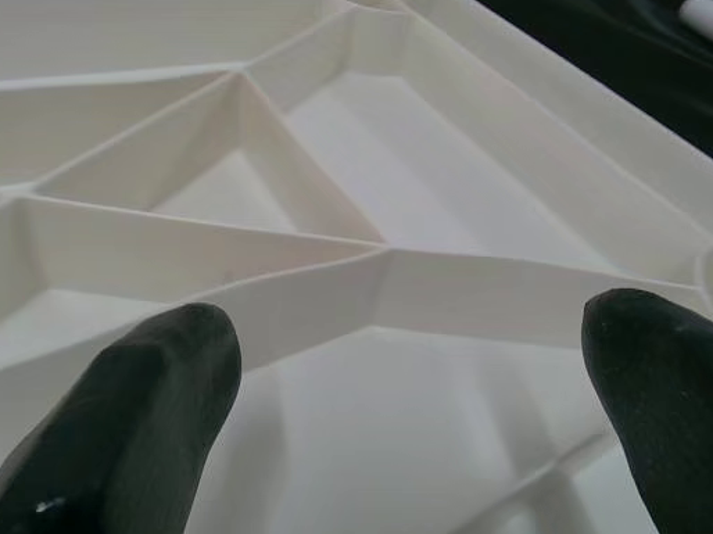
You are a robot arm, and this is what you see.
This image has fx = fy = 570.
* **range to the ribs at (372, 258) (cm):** 14.7
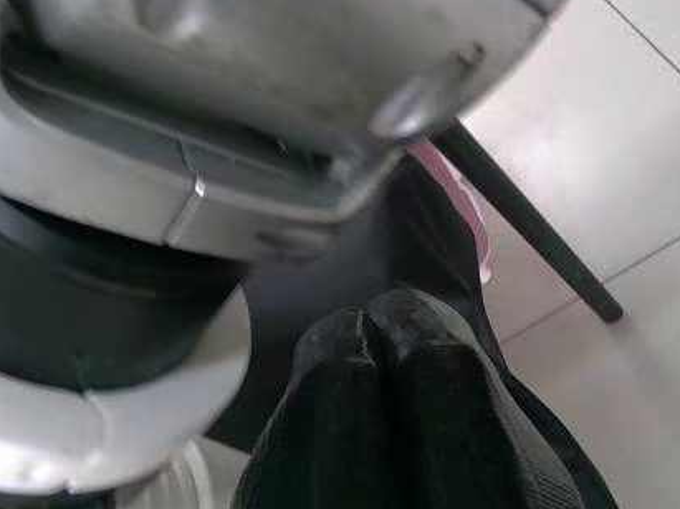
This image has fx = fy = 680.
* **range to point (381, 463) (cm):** 6.2
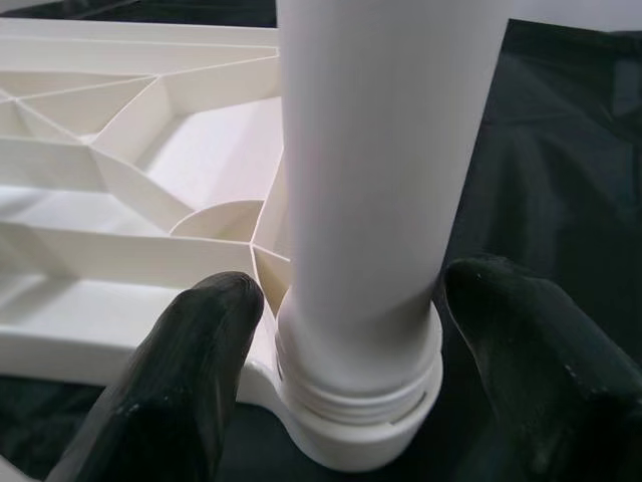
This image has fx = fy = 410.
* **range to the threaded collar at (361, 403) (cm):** 9.9
